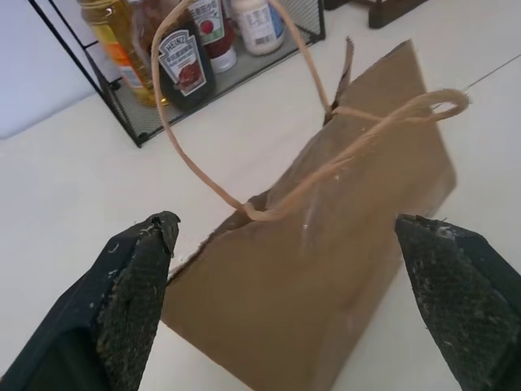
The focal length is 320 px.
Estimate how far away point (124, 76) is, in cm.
40.0
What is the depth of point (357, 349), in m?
0.206
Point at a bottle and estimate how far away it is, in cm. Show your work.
Position in the image: (259, 20)
Edges: (240, 30), (280, 16)
Size in the image = sqrt((280 - 240)^2 + (30 - 16)^2) = 42 px
Physical size ≈ 5.6 cm
Distance = focal length * physical size / size in the image = 320 * 5.6 / 42 = 42.7 cm
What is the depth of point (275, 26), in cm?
42.2
